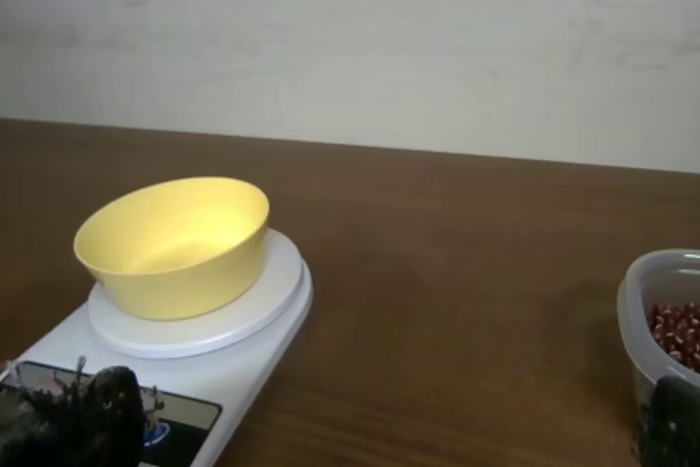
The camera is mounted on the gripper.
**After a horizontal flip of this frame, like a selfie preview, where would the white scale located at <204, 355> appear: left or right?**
right

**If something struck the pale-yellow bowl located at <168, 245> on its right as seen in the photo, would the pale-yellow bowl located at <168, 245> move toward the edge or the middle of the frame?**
the edge

